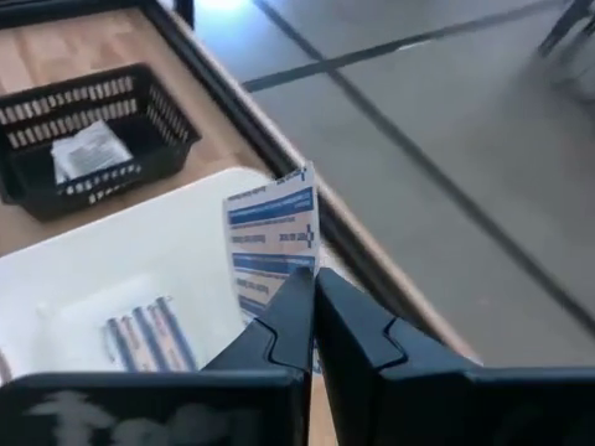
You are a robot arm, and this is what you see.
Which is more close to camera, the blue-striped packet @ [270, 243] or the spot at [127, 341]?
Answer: The nearer one is the blue-striped packet @ [270, 243].
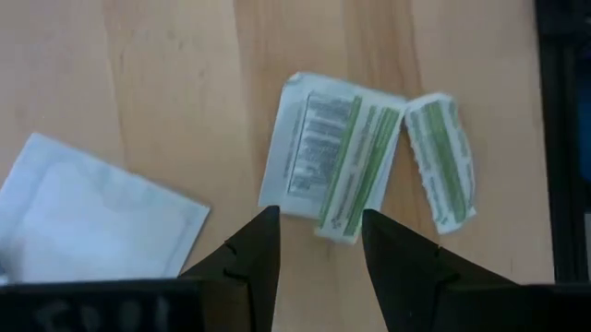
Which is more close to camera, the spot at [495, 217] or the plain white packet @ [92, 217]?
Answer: The nearer one is the plain white packet @ [92, 217].
